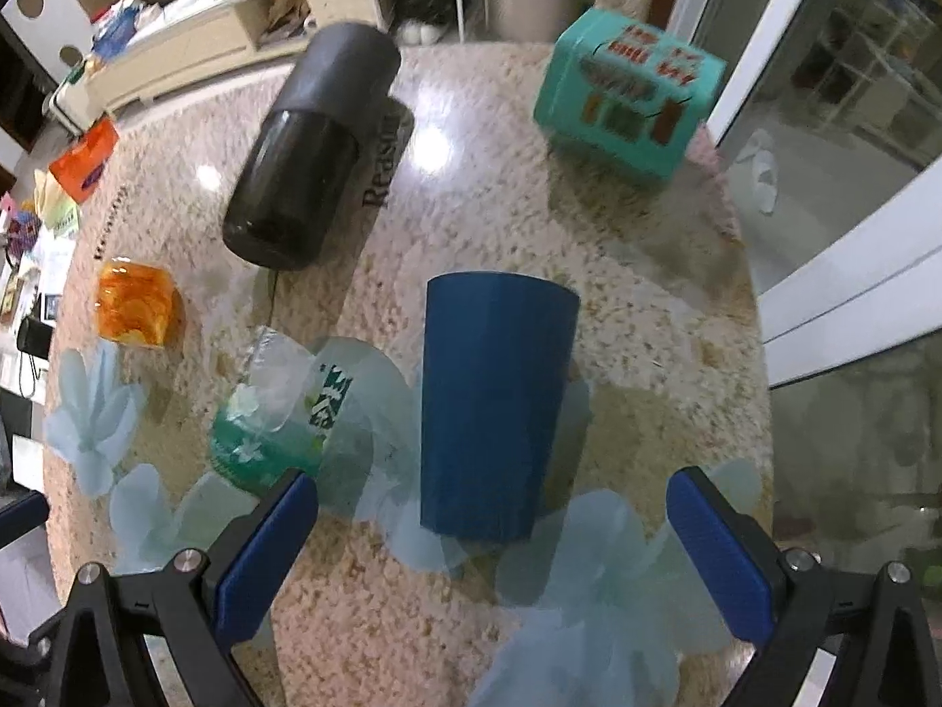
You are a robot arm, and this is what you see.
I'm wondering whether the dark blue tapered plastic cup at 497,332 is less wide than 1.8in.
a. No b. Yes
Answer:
a.
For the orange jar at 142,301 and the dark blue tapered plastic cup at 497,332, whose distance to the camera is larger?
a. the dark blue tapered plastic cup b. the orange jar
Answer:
b.
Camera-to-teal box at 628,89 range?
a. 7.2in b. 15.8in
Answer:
a.
